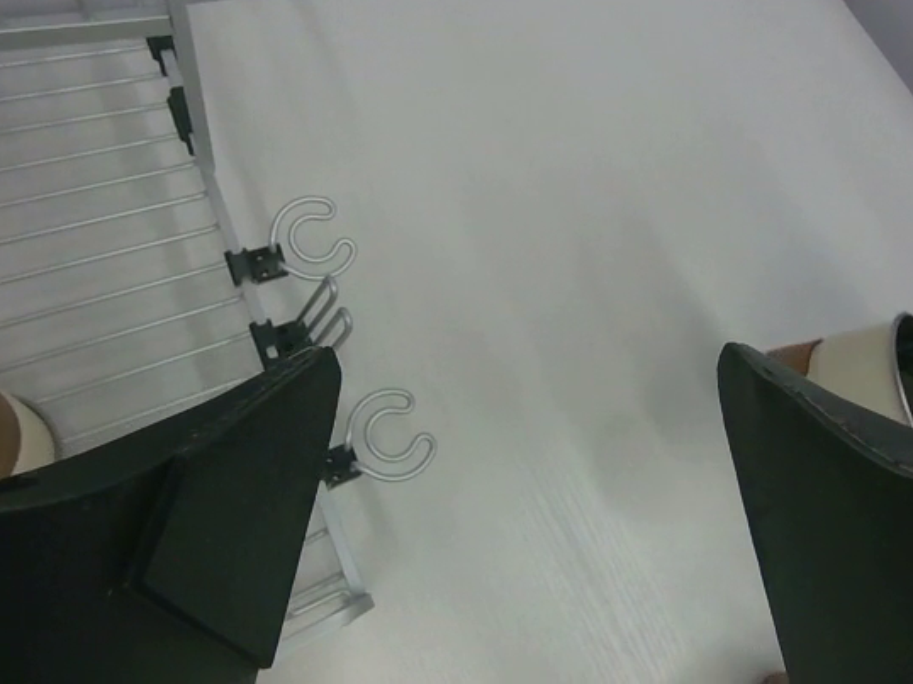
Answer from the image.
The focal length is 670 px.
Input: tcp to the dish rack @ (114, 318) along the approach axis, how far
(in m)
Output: ~0.154 m
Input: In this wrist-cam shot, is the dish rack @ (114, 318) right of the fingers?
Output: no
